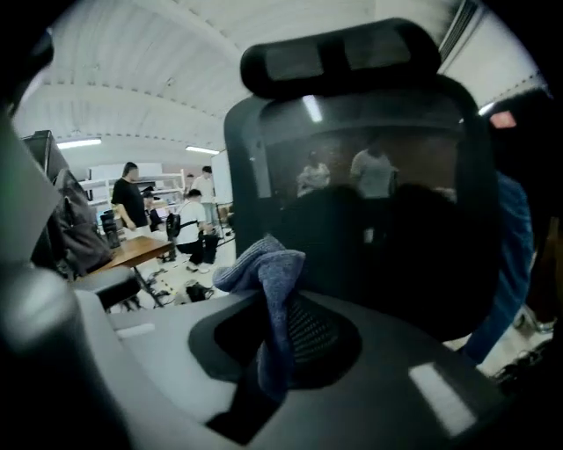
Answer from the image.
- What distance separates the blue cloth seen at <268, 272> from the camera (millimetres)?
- 92 millimetres
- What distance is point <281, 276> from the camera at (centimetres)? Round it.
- 9 centimetres
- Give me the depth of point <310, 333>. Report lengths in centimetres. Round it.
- 7 centimetres
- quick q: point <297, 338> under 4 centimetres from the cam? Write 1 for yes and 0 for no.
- 0
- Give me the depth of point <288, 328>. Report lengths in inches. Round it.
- 3 inches
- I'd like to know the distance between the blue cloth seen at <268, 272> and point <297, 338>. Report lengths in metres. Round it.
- 0.06 metres
